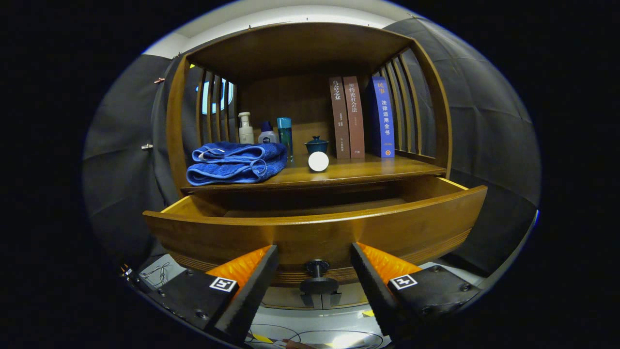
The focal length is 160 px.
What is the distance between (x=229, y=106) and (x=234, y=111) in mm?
34

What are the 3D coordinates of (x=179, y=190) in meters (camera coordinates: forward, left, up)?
(0.238, 0.275, -0.023)

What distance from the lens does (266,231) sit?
12.7cm

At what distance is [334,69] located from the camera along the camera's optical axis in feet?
1.458

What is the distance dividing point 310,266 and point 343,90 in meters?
0.469

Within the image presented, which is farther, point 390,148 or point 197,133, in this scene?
point 390,148

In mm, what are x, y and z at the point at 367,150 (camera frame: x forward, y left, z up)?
(527, -191, 125)

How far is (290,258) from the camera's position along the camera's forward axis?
136mm

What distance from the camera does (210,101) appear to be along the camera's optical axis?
32.3cm

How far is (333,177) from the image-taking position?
0.808 feet

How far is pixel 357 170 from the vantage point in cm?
27.7

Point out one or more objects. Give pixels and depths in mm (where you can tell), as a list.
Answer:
- countertop (368, 169): 275 mm
- knob (317, 279)

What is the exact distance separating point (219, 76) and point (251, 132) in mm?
273

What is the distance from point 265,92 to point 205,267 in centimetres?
64.0

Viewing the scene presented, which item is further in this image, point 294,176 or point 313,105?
point 313,105

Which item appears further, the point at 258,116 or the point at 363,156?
the point at 258,116

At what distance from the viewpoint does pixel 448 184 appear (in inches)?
8.34

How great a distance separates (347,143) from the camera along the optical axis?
40.9 centimetres
